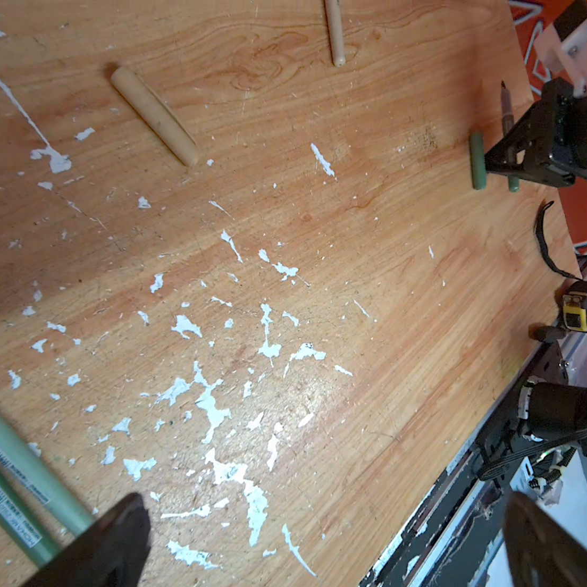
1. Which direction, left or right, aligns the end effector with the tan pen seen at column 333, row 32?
Right.
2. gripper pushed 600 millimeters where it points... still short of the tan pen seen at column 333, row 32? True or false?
False.
